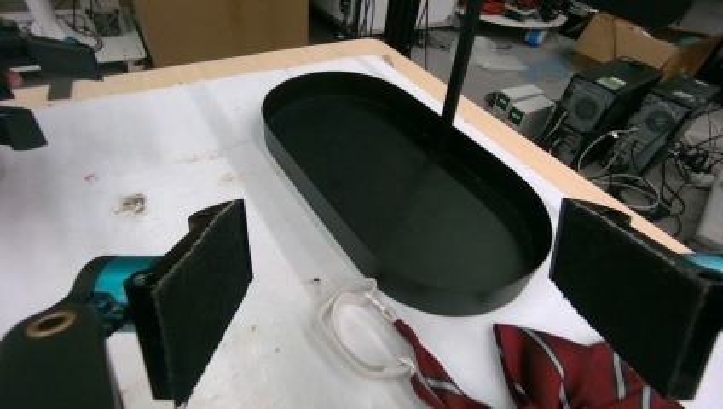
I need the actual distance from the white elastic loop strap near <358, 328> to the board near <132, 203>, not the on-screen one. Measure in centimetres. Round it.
20 centimetres
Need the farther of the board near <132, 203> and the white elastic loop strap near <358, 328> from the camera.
The board
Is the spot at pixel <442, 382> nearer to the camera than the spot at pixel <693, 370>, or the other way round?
The spot at pixel <693, 370>
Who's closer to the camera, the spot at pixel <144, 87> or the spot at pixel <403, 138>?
The spot at pixel <403, 138>
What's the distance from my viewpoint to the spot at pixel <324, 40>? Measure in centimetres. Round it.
209 centimetres
